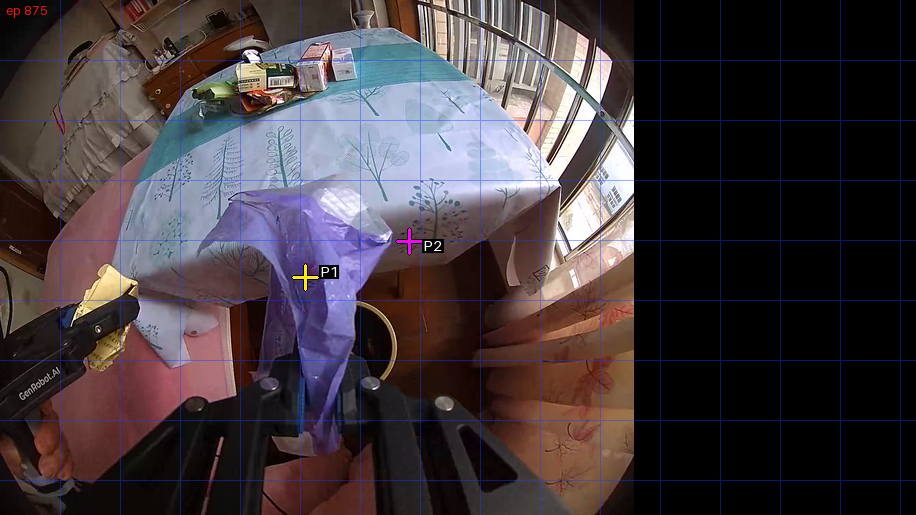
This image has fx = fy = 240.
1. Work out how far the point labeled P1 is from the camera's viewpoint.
Around 9.2 cm.
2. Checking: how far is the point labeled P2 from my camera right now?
It's 25.2 cm away.
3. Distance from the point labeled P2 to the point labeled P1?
That's roughly 19.5 cm.
